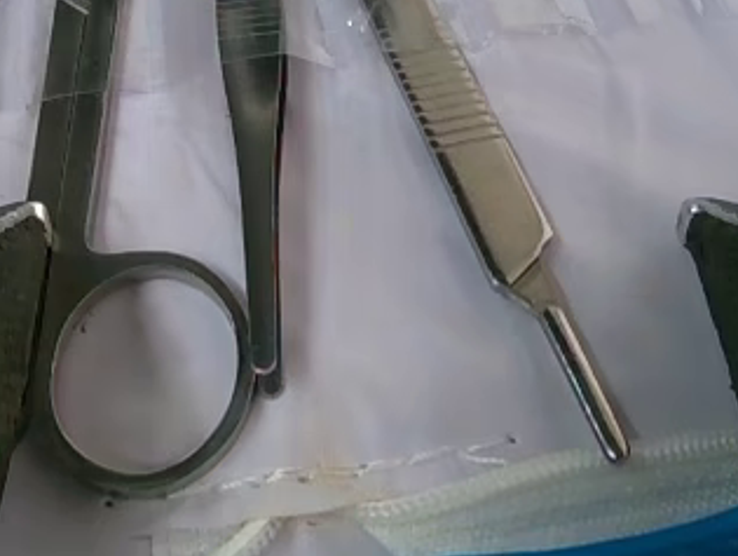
(1) From this vantage point, how far off is the point at (15, 191)? Measure in mm. Digits only.
Solution: 110
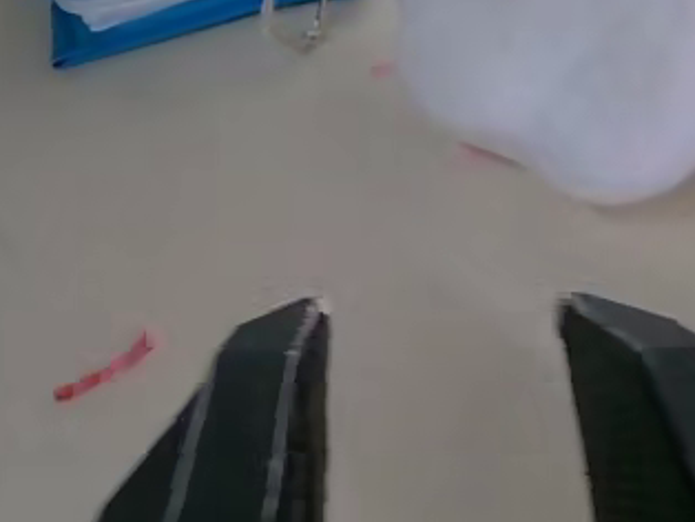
(2) From this vantage point, how far off is the white plush toy located at (594, 9)? Measure in mm. Digits only.
Solution: 157
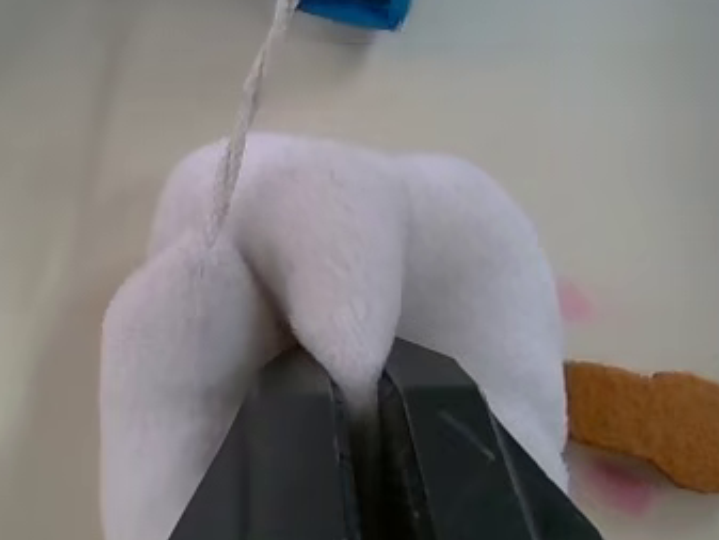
(3) From this vantage point, how far off is the point at (163, 410)? Measure in mm. Digits only.
Solution: 85
